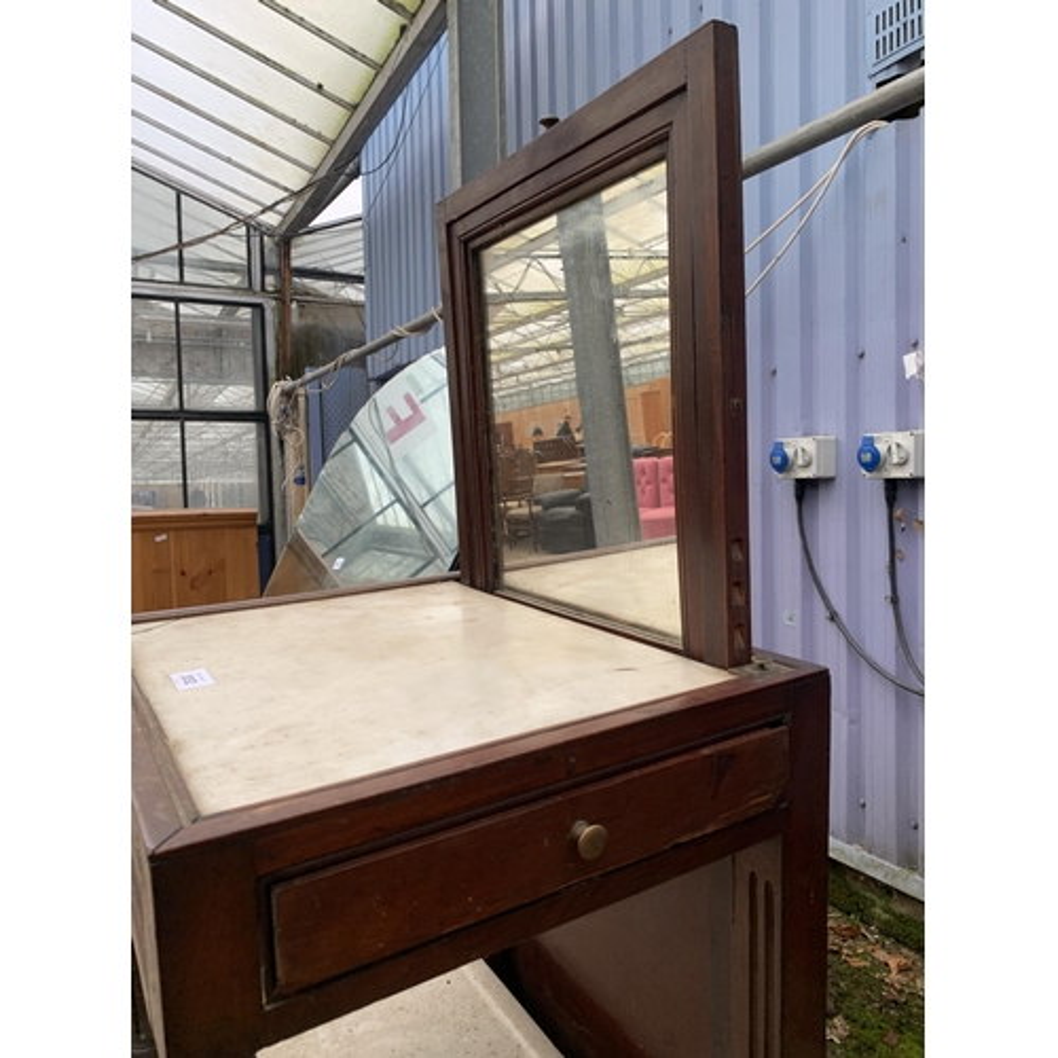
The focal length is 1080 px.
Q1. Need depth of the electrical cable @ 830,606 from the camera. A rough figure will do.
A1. 195 cm

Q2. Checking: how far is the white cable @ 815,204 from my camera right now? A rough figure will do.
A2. 189 cm

